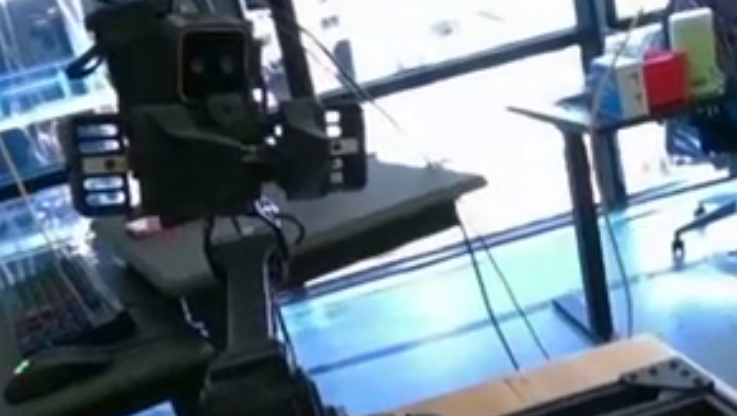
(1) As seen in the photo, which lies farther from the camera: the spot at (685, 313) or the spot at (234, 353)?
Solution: The spot at (685, 313)
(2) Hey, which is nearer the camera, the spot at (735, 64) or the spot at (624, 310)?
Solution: The spot at (735, 64)
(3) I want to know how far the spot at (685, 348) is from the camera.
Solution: 258 cm
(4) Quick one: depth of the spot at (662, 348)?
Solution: 83 cm
